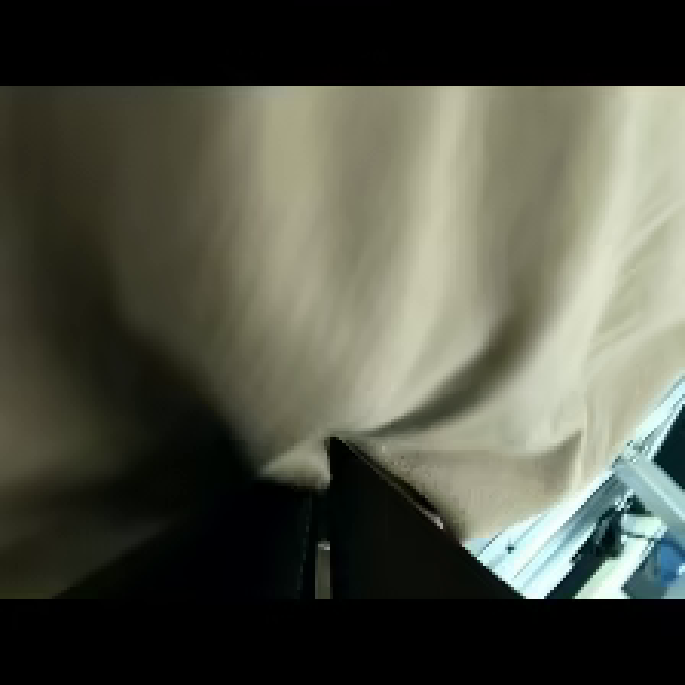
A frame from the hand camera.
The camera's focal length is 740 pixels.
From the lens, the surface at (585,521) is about 669 millimeters away.
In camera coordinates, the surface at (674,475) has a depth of 687 millimeters.
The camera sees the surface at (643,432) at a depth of 597 millimeters.
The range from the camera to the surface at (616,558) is 736 millimeters.
